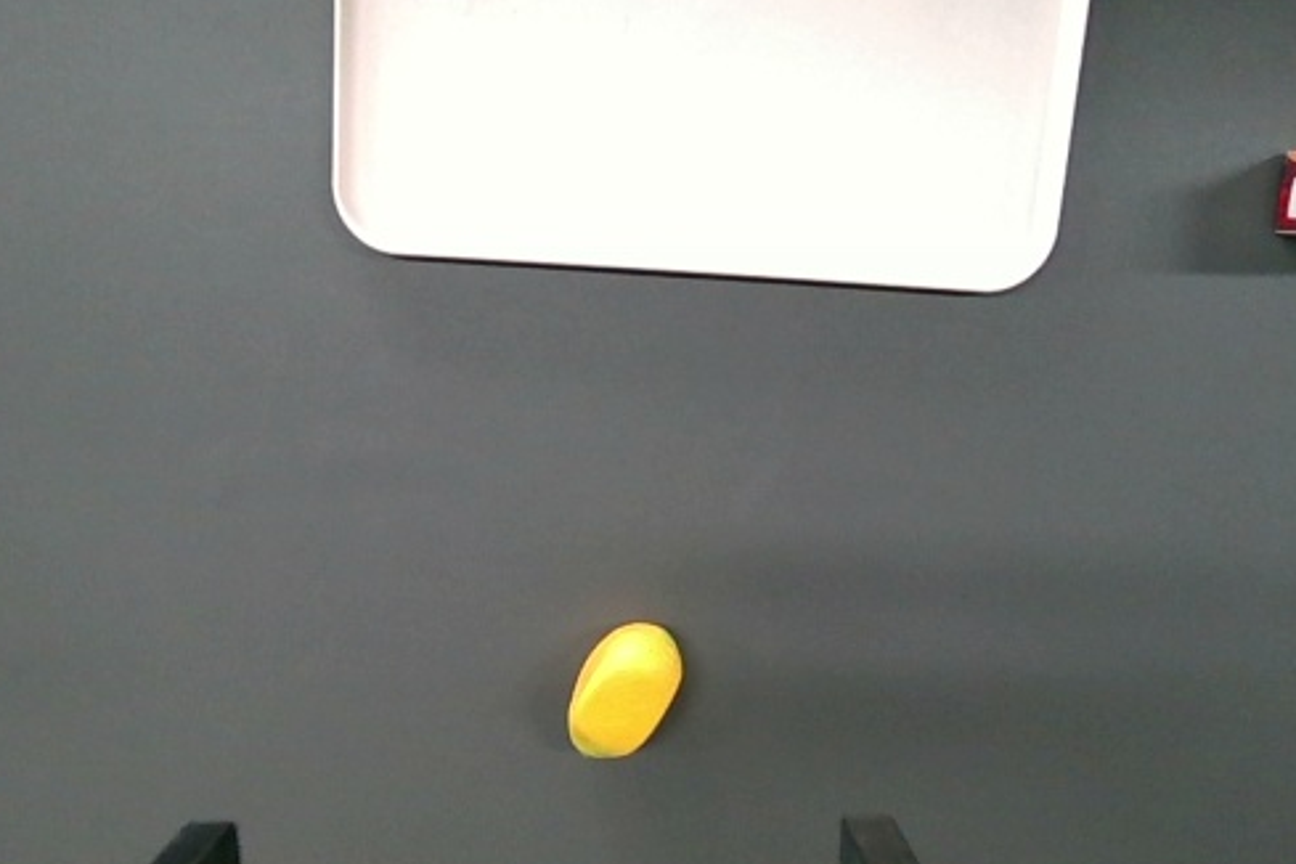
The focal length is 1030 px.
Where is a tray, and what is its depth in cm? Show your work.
Position in the image: (695, 56)
Edges: (335, 62), (1080, 69)
Size in pixels = √((1080 - 335)² + (69 - 62)²) = 745 px
Physical size ≈ 37.9 cm
Depth = focal length × physical size / size in pixels = 1030 × 37.9 / 745 = 52.4 cm
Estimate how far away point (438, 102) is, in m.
0.53
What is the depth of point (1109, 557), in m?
0.57
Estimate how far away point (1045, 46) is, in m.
0.52
